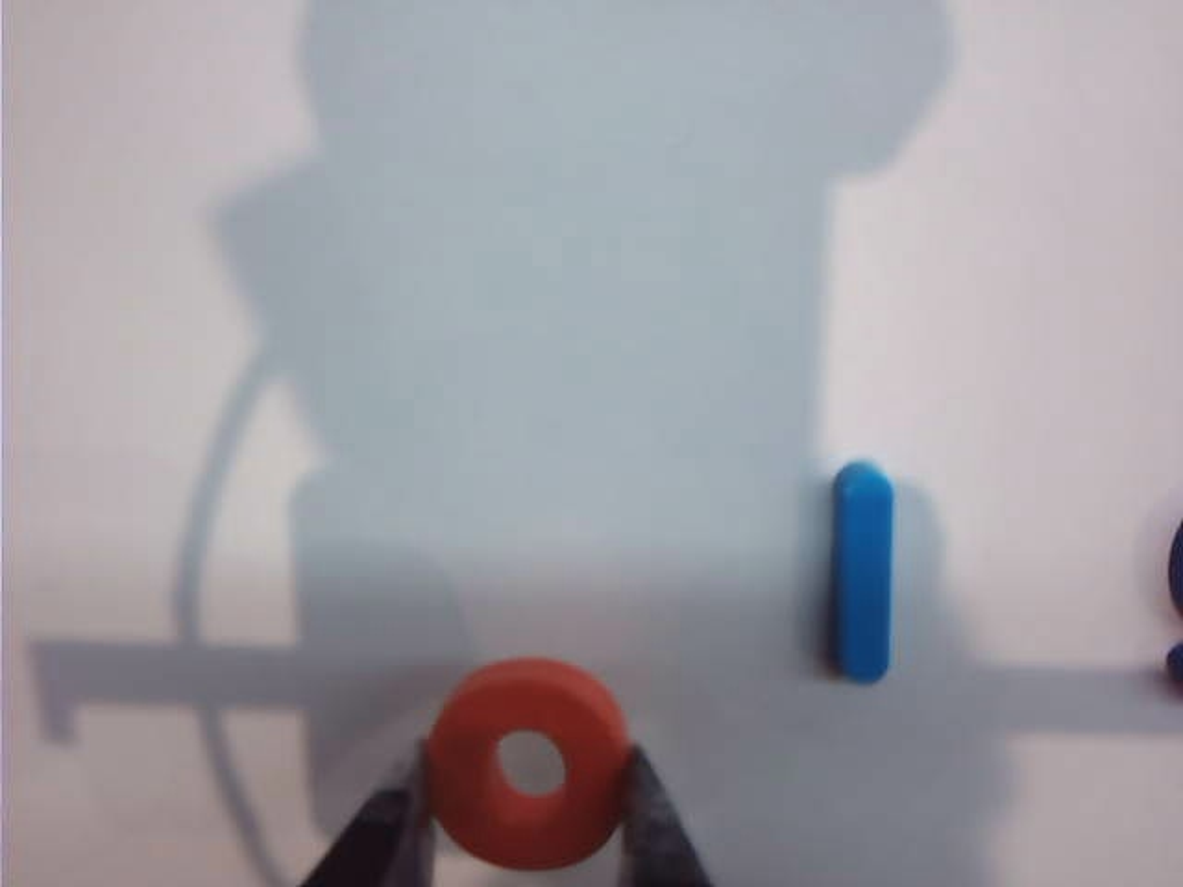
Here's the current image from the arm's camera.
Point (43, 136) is 0.0 centimeters above the table.
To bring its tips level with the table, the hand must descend 3.7 centimeters.
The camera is 12.2 centimeters above the table.
